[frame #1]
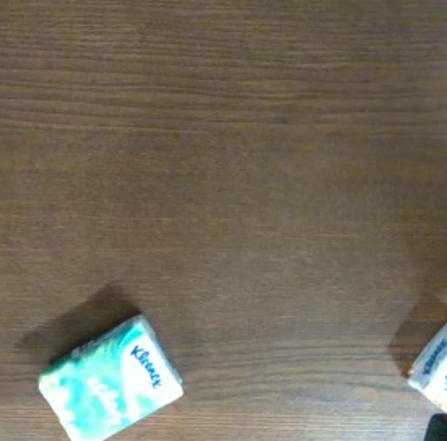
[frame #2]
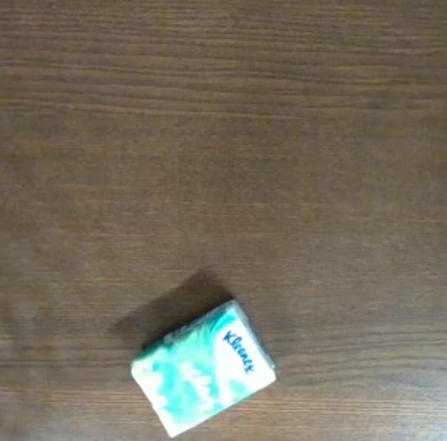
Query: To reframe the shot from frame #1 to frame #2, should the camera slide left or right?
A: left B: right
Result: A
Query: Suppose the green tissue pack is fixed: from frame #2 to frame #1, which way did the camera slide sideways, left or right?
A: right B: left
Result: A
